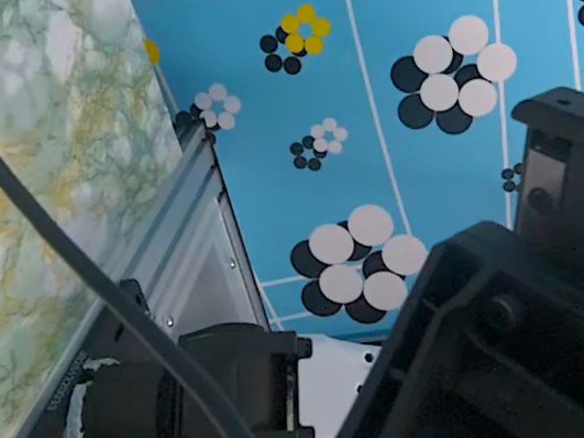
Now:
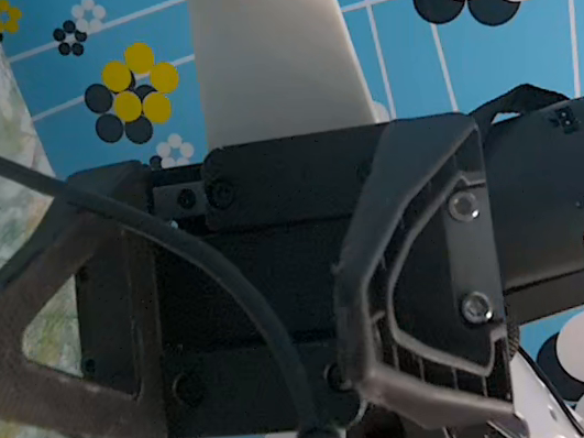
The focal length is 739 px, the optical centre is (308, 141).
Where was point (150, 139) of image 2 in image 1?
out of view
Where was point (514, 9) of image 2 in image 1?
out of view
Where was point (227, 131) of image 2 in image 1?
moved
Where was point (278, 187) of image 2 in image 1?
moved
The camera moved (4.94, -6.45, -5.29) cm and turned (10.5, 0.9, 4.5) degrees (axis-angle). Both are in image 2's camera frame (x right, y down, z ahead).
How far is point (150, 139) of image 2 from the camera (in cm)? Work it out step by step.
Same point in image 1: out of view, so can't triangulate
Estimated depth ≈ 72.6 cm
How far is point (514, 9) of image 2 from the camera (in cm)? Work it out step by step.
Same point in image 1: out of view, so can't triangulate
Estimated depth ≈ 66.3 cm
